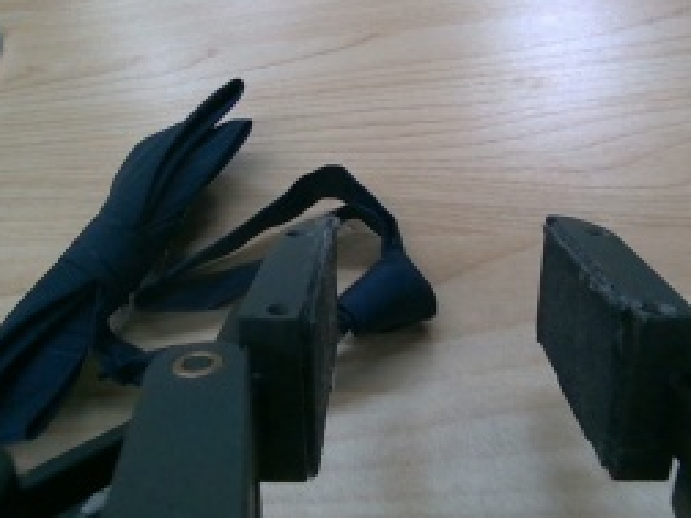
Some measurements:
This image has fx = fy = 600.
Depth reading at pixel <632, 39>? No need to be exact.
19 centimeters
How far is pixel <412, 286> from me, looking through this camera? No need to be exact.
14 centimeters
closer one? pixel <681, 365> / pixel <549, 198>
Pixel <681, 365>
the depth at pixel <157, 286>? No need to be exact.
16 centimeters
